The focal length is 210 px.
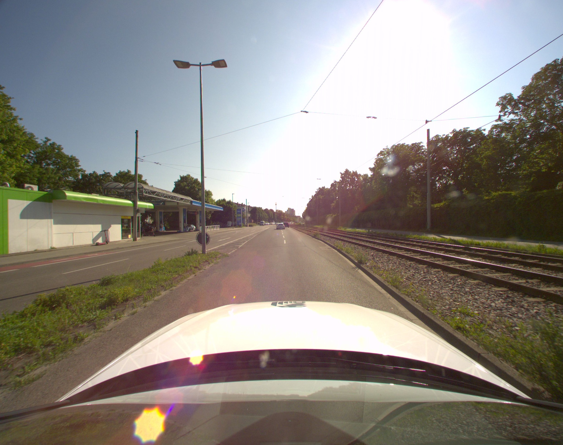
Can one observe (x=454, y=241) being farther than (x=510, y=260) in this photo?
Yes

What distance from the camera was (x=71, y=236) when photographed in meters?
15.7

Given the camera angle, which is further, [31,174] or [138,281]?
[31,174]

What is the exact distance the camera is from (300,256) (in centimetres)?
929

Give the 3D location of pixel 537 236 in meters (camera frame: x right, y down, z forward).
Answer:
(14.84, 0.90, 12.38)

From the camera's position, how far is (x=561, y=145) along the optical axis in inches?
665

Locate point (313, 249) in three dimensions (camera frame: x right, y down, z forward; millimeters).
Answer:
(1587, 1548, 11915)

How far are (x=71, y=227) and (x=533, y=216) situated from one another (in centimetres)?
3134

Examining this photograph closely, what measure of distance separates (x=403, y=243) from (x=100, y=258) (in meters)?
17.6

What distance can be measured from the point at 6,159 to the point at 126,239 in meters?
15.9

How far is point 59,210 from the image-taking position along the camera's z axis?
1489 cm

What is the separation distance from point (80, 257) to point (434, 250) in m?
18.8

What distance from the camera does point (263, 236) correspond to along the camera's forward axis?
73.2ft

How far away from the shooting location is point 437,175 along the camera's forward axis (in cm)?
3034

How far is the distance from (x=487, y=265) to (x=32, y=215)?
2319cm

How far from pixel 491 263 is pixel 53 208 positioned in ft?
79.4

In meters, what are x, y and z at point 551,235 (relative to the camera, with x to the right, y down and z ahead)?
(15.00, 0.82, 11.88)

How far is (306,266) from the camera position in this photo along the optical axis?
23.7 ft

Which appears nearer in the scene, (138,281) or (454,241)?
(138,281)

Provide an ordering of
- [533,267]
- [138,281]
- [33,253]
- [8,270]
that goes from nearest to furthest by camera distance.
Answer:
[138,281] < [533,267] < [8,270] < [33,253]

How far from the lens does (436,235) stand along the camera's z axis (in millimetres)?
17707

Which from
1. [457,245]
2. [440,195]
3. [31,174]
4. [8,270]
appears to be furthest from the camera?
[31,174]

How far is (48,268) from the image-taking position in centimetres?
841
